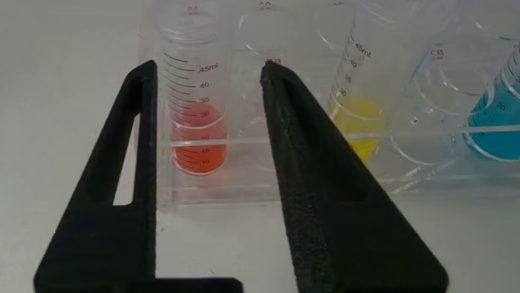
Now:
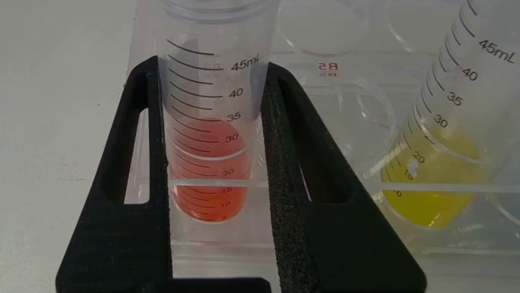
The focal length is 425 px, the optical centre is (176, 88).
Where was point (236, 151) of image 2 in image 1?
[213, 121]
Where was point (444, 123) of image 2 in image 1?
[344, 93]
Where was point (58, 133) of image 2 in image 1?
[83, 120]
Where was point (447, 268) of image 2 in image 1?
hidden
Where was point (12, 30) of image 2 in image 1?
[36, 42]
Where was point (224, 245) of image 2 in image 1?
[213, 190]
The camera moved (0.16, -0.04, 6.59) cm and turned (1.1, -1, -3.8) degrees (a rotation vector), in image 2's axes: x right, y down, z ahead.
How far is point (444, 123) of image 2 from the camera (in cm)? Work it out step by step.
In image 1: (344, 93)
Lens distortion: small
Corrected for the turn = (344, 93) rotated by (-1.1, 1, 3.8) degrees = (352, 113)
Disparity in x = 352 − 444 = -92 px
Pixels from centre = 352 − 176 = 176 px
Depth = (focal length × move right − pixels from centre × move ahead) ÷ disparity = (425 × 0.16 − 176 × 6.59) ÷ (-92) = (68 − 1159.84) ÷ (-92) = -1091.84 ÷ (-92) = 11.9 cm
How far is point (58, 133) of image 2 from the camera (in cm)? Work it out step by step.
In image 1: (83, 120)
Lens distortion: small
Corrected for the turn = (83, 120) rotated by (-1.1, 1, 3.8) degrees = (88, 122)
Disparity in x = 88 − 58 = 30 px
Pixels from centre = 88 − 176 = -88 px
Depth = (focal length × move right − pixels from centre × move ahead) ÷ disparity = (425 × 0.16 − (-88) × 6.59) ÷ 30 = (68 − (-579.92)) ÷ 30 = 647.92 ÷ 30 = 21.6 cm
